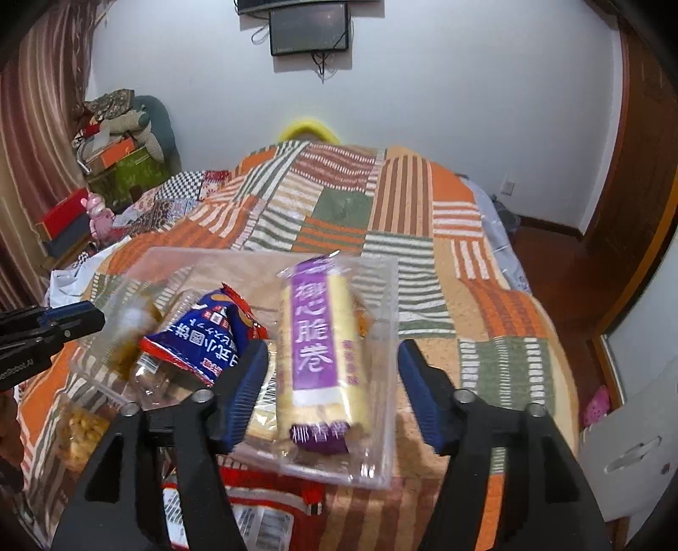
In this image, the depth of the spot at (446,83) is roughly 0.982 m.
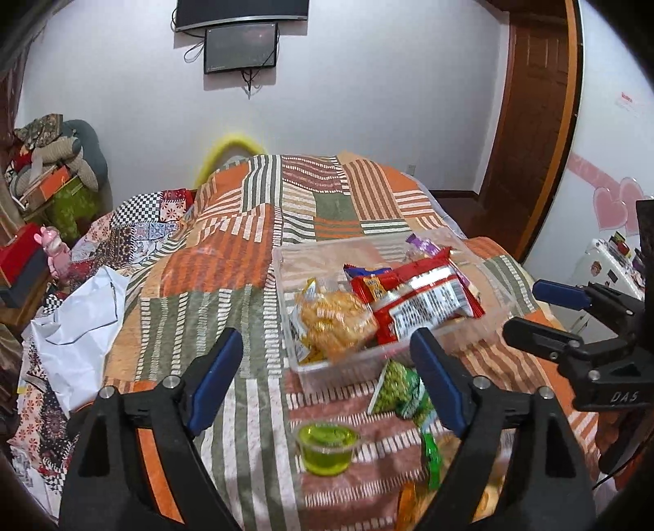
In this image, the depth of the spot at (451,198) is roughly 2.097 m.
